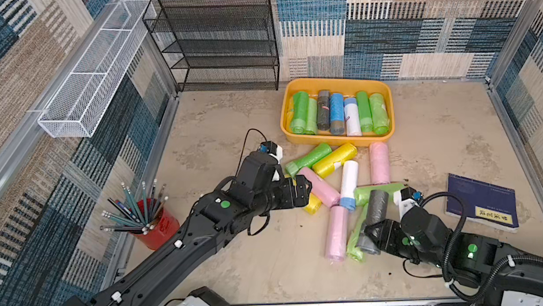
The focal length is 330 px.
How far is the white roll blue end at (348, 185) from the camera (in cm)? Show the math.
Physical size ≈ 14.9 cm
Edge pixels: (347, 211), (350, 159)
Size in the image = √((350 - 347)² + (211 - 159)²) = 52 px
Distance from the camera = focal length × physical size / size in the image = 330 × 14.9 / 52 = 94.6 cm
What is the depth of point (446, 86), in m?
1.233
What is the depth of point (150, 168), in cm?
107.8
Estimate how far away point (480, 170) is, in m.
1.003
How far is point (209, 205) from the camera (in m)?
0.558
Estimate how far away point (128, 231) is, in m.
0.770
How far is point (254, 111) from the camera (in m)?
1.159
